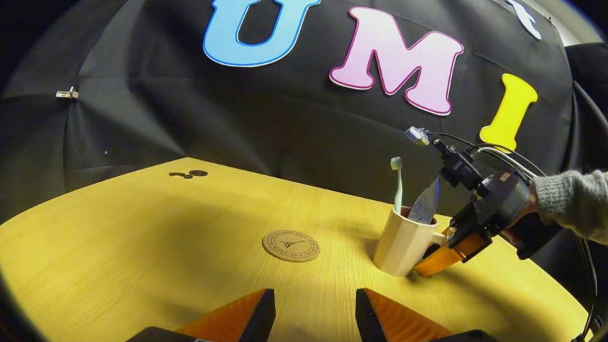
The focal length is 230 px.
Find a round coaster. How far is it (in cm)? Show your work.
Location: (290, 245)
Opposite edges: (262, 241), (318, 250)
Size in the image = sqrt((318 - 262)**2 + (250 - 241)**2) = 57 px
Physical size ~ 9.2 cm
Depth = focal length * physical size / size in the image = 230 * 9.2 / 57 = 37.1 cm
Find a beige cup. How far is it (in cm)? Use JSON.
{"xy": [407, 237], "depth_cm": 29.6}
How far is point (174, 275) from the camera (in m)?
0.209
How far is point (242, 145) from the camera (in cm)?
65.8
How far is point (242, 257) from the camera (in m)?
0.291
